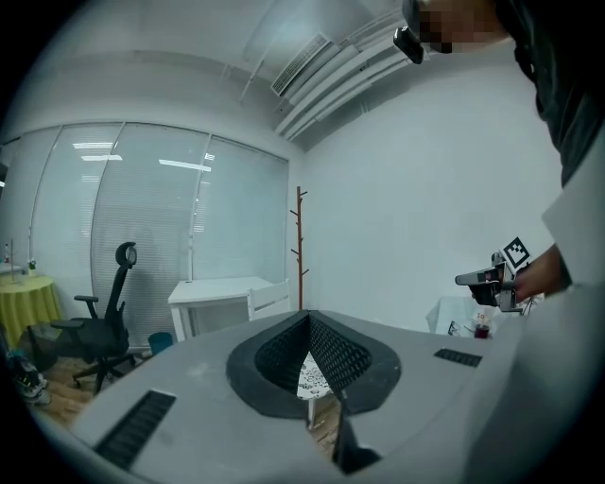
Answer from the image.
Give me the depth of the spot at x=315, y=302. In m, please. 1.71 meters
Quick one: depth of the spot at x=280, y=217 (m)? 1.76 meters
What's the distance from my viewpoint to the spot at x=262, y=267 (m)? 1.60 meters
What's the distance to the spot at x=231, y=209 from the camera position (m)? 1.39 meters
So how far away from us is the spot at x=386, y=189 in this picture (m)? 1.10 meters
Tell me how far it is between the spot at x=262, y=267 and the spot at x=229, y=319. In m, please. 0.70 meters
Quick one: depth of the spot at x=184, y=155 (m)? 1.05 meters
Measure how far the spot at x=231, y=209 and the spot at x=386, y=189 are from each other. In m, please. 1.51 meters
